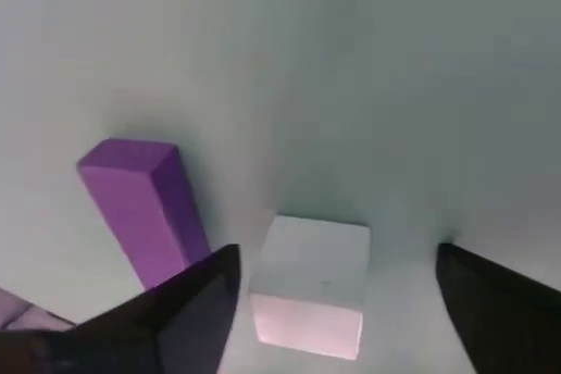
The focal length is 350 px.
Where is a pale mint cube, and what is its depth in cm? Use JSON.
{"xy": [313, 285], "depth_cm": 8.9}
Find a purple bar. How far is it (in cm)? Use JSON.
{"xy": [146, 212], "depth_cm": 10.2}
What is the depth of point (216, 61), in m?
0.080
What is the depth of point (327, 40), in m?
0.071
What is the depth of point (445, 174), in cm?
8.5
